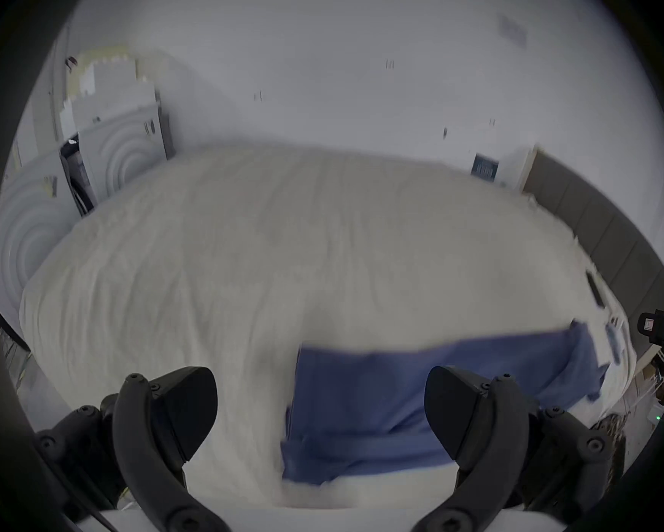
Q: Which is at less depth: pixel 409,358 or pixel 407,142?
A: Pixel 409,358 is closer to the camera.
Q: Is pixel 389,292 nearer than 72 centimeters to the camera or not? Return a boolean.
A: true
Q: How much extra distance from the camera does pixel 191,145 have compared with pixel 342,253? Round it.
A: Looks like 63 centimeters.
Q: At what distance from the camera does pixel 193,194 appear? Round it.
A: About 50 centimeters.
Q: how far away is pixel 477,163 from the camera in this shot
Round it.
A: Around 96 centimeters.
